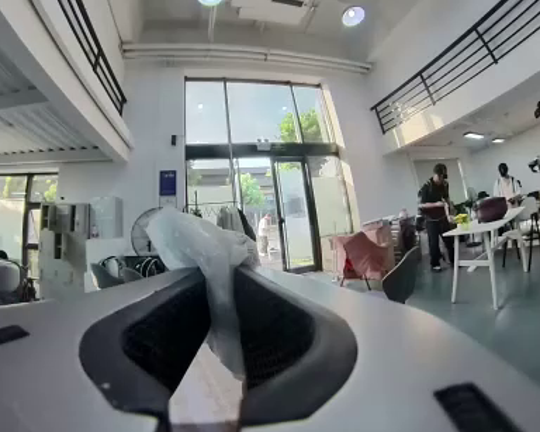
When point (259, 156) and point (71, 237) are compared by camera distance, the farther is point (259, 156).
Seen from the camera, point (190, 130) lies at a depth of 3.86 meters.
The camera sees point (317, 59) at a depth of 4.35 meters.
